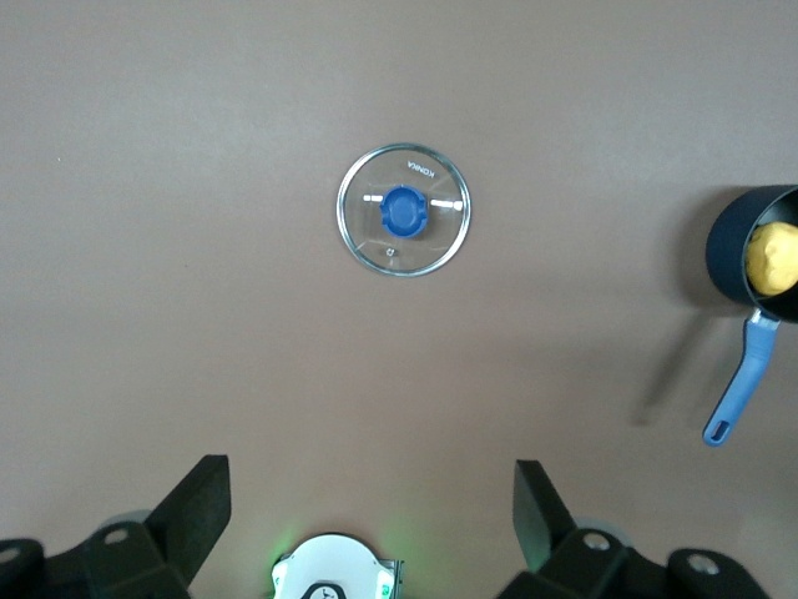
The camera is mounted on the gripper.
The physical width of the blue knob located at (403, 206) comes out to 54 millimetres.
Looking through the camera, the blue knob located at (403, 206) is about 580 millimetres away.
